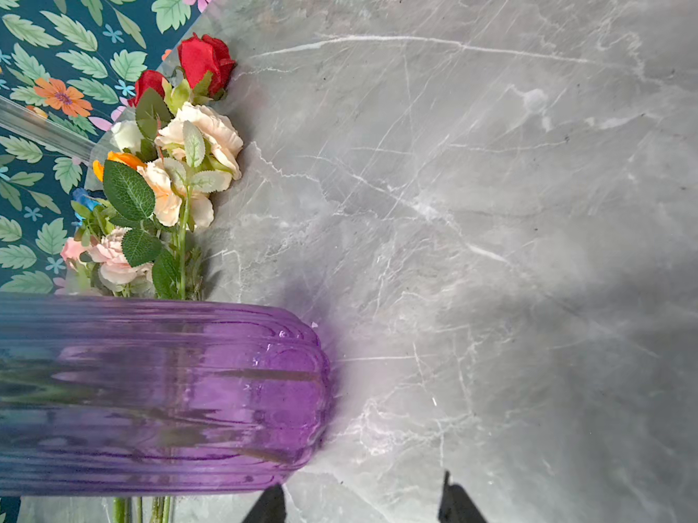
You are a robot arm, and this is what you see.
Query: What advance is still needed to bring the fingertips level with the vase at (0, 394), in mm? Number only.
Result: 57
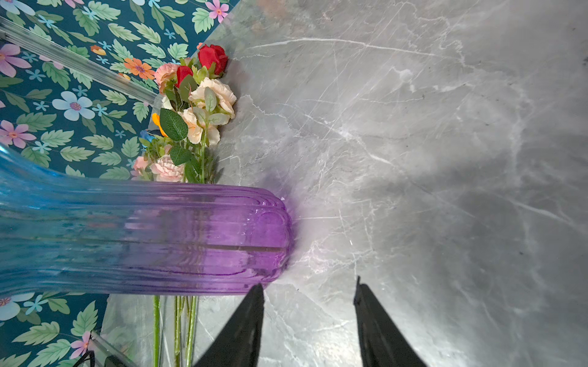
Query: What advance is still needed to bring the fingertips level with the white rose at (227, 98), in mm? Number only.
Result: 311
